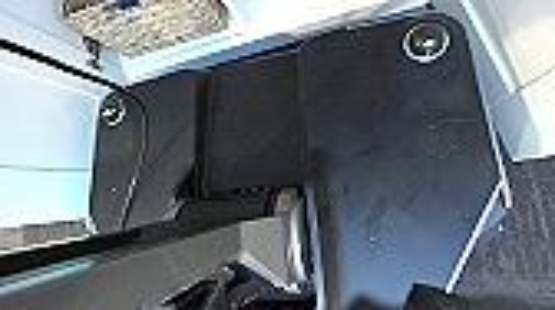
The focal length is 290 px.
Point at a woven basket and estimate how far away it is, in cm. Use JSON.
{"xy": [137, 28], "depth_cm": 64.3}
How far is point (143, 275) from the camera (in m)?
0.144
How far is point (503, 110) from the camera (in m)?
0.473
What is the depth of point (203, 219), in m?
0.349
